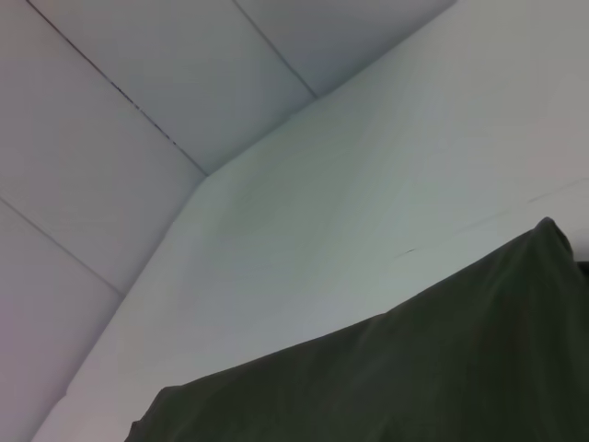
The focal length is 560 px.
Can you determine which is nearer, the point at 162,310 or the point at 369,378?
the point at 369,378

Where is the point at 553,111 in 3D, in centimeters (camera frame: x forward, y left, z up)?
(48.5, -21.8, 9.6)

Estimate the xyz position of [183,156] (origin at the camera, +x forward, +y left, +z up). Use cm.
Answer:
(131.1, 27.3, 15.9)

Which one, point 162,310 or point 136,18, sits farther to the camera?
point 136,18

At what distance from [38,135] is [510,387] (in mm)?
1019

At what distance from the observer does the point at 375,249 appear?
534mm

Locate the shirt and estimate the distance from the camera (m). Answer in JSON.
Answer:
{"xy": [423, 378], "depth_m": 0.366}

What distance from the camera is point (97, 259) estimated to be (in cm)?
109.1

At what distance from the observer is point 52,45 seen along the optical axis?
1154 millimetres

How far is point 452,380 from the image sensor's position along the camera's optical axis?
346mm

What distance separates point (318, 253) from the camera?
615 mm

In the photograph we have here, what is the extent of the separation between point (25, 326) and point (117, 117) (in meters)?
0.487

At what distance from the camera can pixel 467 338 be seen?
0.361 meters

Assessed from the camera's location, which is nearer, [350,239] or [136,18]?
[350,239]

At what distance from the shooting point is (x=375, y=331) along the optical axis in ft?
1.448

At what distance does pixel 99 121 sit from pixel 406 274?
919mm

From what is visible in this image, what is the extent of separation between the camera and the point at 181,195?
1286mm

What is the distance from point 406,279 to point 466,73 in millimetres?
329
